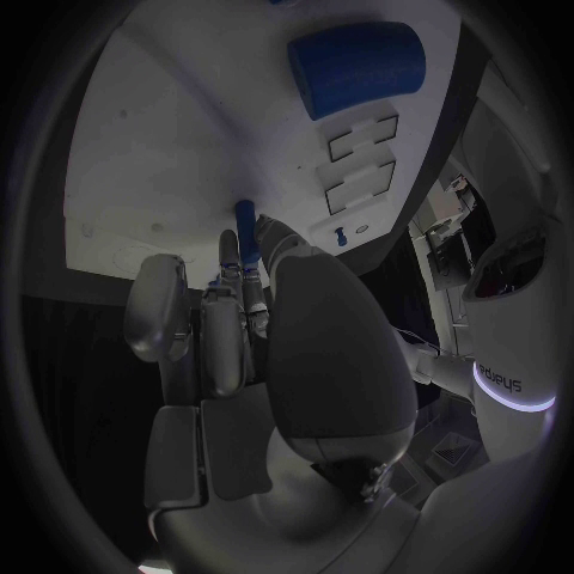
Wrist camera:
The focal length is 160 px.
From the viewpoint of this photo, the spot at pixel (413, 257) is 119.1 cm away.
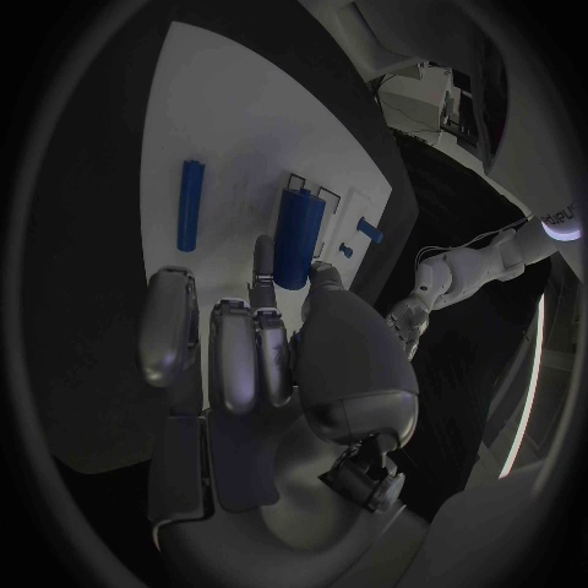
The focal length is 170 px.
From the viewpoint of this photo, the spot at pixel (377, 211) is 29.3 cm away.
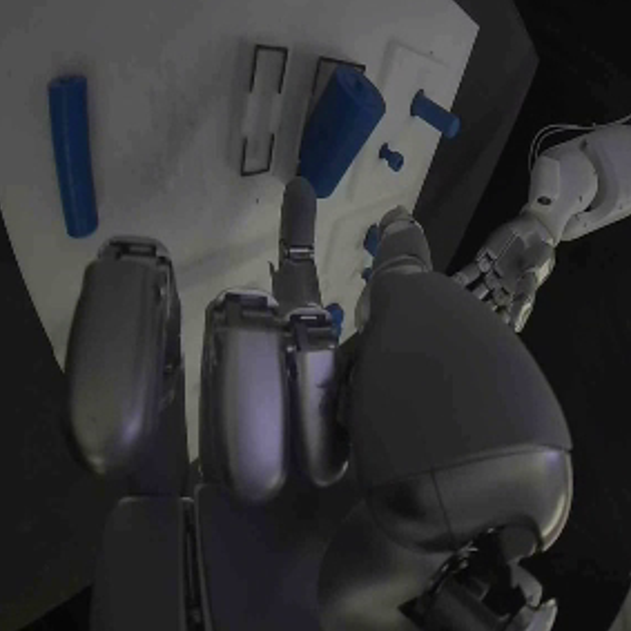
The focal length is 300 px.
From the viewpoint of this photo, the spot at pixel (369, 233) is 30.1 cm away.
